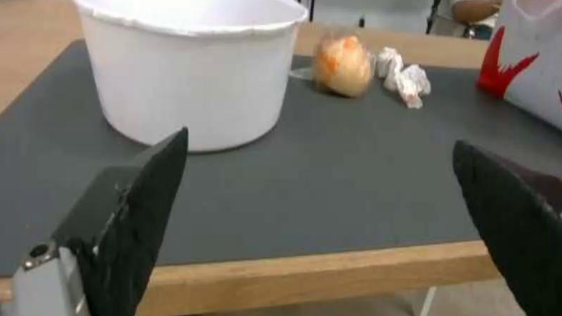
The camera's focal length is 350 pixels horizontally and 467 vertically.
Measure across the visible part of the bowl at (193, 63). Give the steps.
Real span ≈ 18.5 cm
Edge pixels: (88, 50), (288, 76)
Apparent span = √((288 - 88)² + (76 - 50)²) = 202 px
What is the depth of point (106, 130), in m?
0.339
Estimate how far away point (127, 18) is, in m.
0.262
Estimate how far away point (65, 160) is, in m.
0.296
